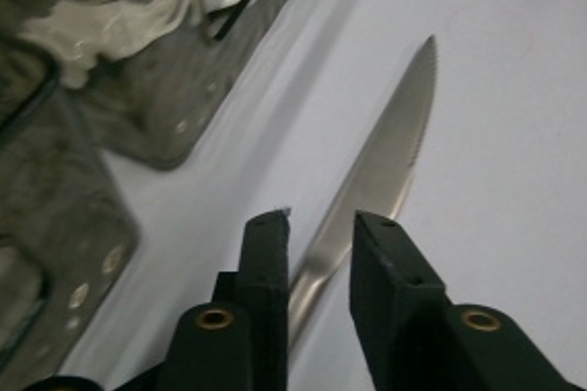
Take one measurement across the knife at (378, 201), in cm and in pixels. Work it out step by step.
Physical span ≈ 2.2 cm
Edge pixels: (344, 183), (397, 212)
Span in the image = √((397 - 344)² + (212 - 183)²) = 60 px
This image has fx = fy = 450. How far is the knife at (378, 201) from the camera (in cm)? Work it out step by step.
Depth = focal length × physical span / span in the image = 450 × 2.2 / 60 = 16.5 cm
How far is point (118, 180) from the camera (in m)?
0.17
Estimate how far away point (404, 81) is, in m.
0.20
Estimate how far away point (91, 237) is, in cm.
12.7
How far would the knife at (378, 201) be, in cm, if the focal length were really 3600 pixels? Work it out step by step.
Depth = focal length × physical span / span in the image = 3600 × 2.2 / 60 = 132.0 cm
